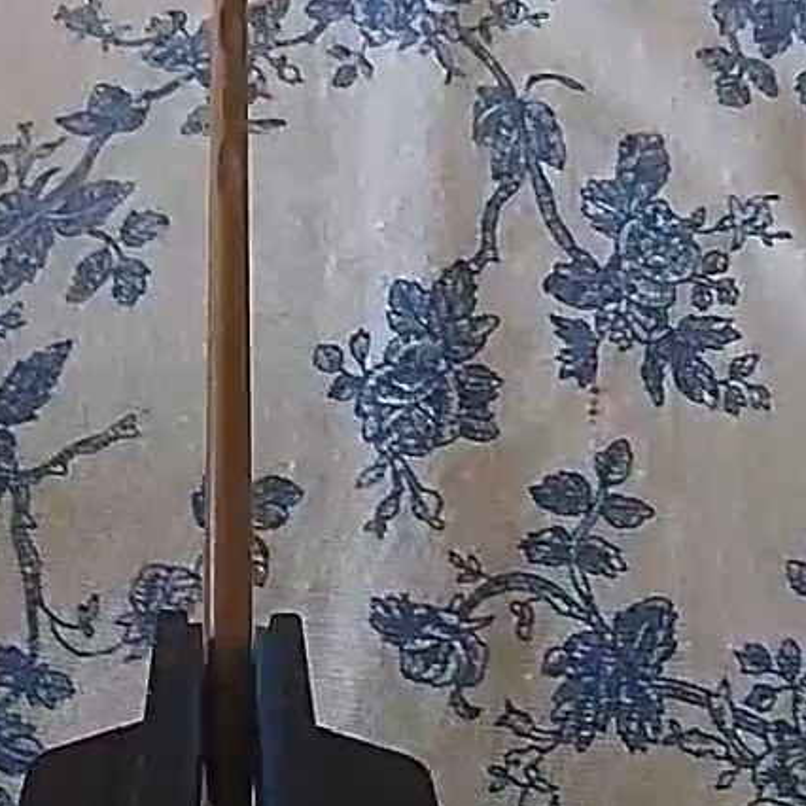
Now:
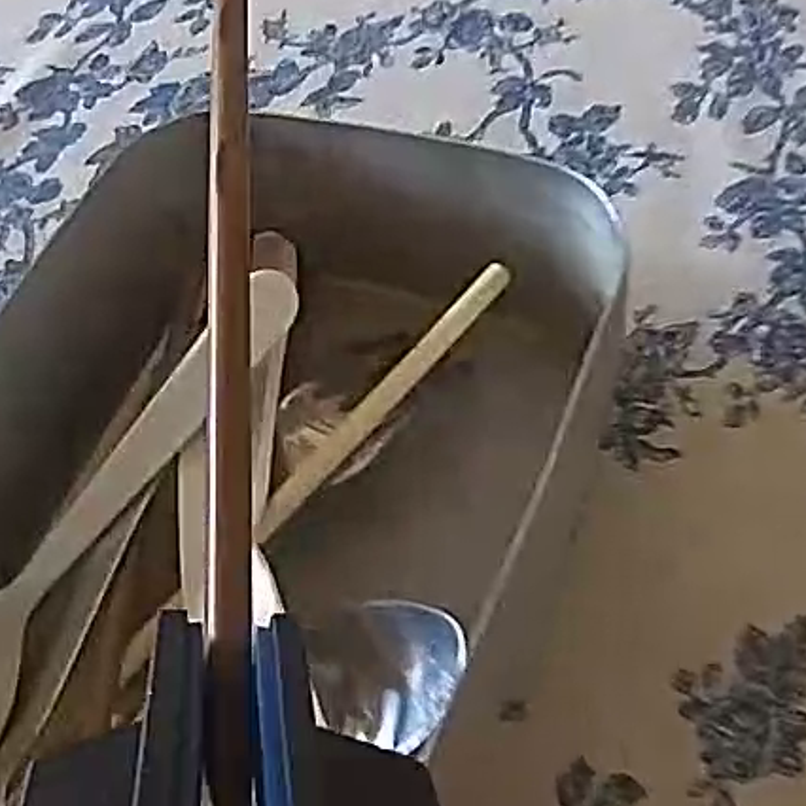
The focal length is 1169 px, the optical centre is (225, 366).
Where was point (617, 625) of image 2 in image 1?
out of view
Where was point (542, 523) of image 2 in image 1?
out of view
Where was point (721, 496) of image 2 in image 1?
out of view
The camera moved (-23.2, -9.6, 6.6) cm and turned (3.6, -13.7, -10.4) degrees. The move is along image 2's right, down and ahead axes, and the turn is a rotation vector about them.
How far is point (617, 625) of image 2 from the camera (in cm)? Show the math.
Match in image 1: out of view, so can't triangulate
Estimated depth ≈ 22.7 cm
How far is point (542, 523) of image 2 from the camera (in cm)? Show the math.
Match in image 1: out of view, so can't triangulate
Estimated depth ≈ 19.7 cm
